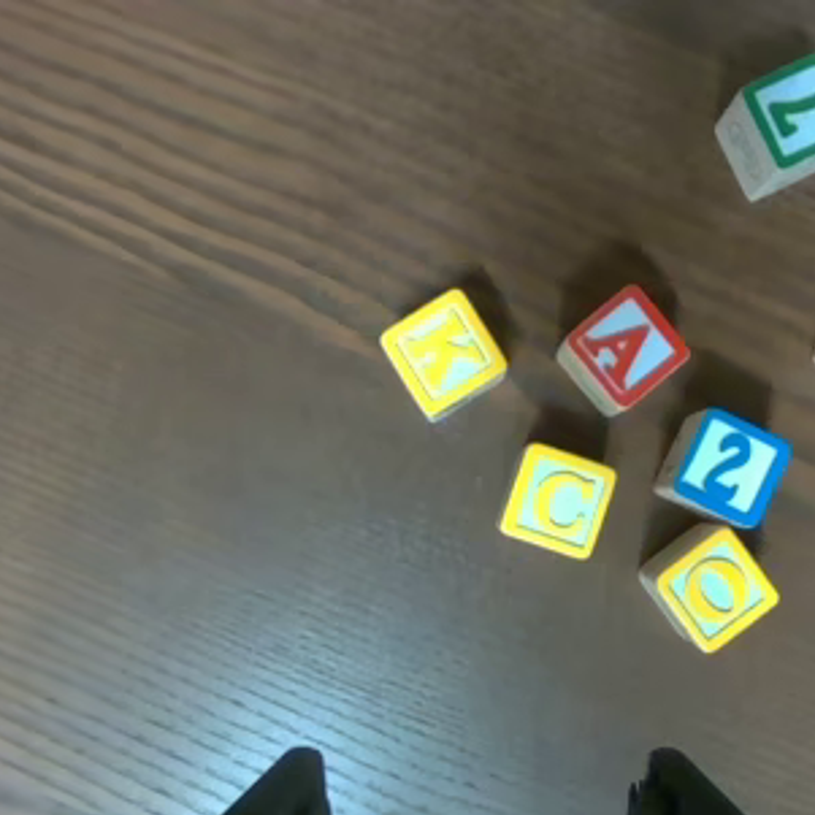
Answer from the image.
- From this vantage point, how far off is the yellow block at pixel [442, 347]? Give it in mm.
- 273 mm.
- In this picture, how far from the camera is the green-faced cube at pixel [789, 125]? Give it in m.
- 0.276 m.
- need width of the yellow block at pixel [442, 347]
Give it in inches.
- 1.2 in.
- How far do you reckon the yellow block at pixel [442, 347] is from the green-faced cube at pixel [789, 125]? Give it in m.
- 0.130 m.
